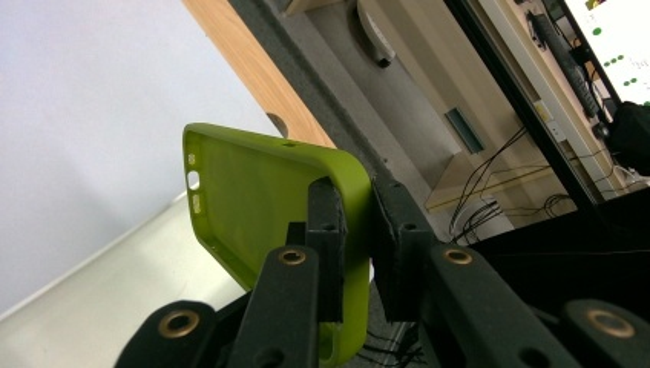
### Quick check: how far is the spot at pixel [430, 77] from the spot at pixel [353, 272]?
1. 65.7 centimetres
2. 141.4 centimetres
2. 141.4 centimetres

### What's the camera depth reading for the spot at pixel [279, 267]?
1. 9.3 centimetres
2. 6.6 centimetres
2. 6.6 centimetres

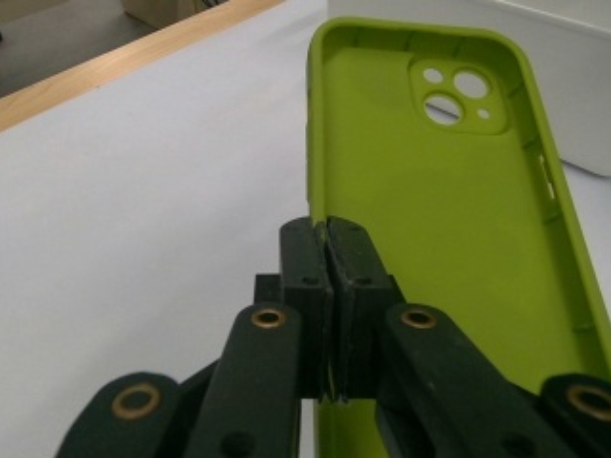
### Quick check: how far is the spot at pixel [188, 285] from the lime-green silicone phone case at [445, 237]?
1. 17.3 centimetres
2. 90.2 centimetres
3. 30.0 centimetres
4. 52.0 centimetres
1. 17.3 centimetres

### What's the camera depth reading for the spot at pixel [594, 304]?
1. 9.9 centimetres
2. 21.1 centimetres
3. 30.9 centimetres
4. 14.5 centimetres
1. 9.9 centimetres

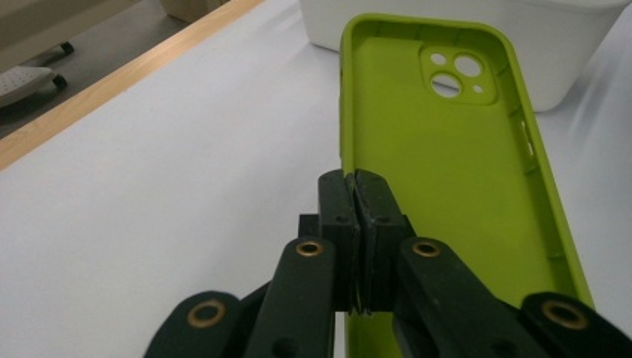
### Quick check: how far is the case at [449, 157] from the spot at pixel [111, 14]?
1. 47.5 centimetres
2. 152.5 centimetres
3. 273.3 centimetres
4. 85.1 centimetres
2. 152.5 centimetres

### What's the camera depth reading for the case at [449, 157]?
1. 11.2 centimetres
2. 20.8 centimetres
1. 11.2 centimetres

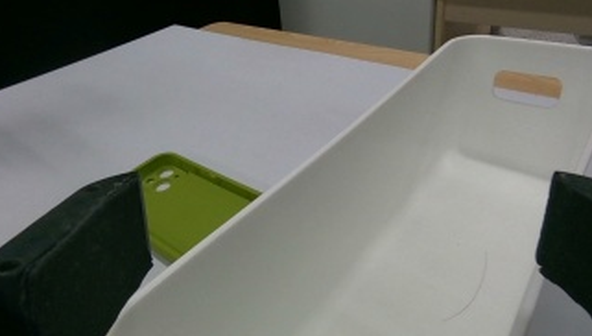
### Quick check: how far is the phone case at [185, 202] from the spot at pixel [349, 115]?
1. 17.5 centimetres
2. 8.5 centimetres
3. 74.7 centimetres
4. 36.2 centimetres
1. 17.5 centimetres

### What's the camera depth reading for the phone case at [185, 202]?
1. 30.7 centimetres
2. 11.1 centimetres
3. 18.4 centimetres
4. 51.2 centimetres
1. 30.7 centimetres

